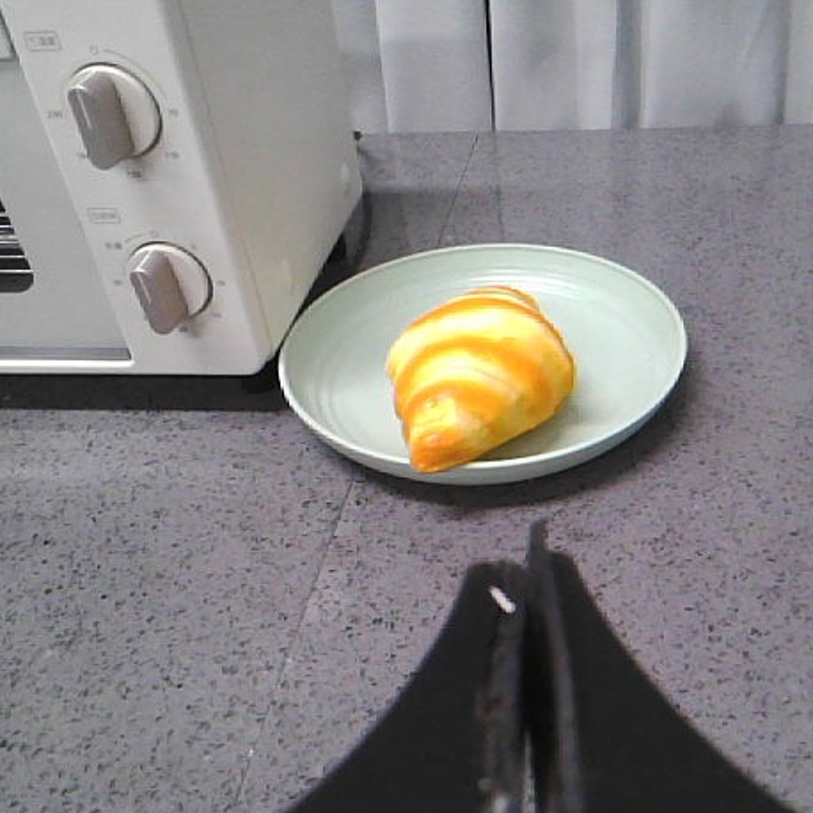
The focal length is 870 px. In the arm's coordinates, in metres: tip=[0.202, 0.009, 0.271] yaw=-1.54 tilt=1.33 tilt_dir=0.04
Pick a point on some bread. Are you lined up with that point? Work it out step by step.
Bread: at (478, 378)
Going straight down, the gripper lands: below the picture
Gap right in the picture: about -0.022 m
Gap up in the picture: about 0.213 m
Picture right, in the arm's axes = (cos(yaw), sin(yaw)) = (cos(-1.54), sin(-1.54)) = (0.031, -1.000)
Picture up, in the arm's axes = (-sin(yaw), cos(yaw)) = (1.000, 0.031)
Move = gap right * picture right + gap up * picture up = -0.022 * (0.031, -1.000) + 0.213 * (1.000, 0.031) = (0.212, 0.029) m
New position = tip + move = (0.202, 0.009) + (0.212, 0.029) = (0.414, 0.038) m
Distance to move = sqrt(0.212^2 + 0.029^2) = 0.214 m
Lined up (within 0.02 m)? 0.214 >= 0.02, so no
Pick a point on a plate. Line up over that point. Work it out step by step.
Plate: at (627, 322)
Going straight down, the gripper lands: below the picture
Gap right in the picture: about 0.049 m
Gap up in the picture: about 0.317 m
Picture right, in the arm's axes = (cos(yaw), sin(yaw)) = (cos(-1.54), sin(-1.54)) = (0.031, -1.000)
Picture up, in the arm's axes = (-sin(yaw), cos(yaw)) = (1.000, 0.031)
Move = gap right * picture right + gap up * picture up = 0.049 * (0.031, -1.000) + 0.317 * (1.000, 0.031) = (0.319, -0.039) m
New position = tip + move = (0.202, 0.009) + (0.319, -0.039) = (0.521, -0.030) m
Distance to move = sqrt(0.319^2 + (-0.039)^2) = 0.321 m
Already lined up (within 0.02 m)? 0.321 >= 0.02, so no
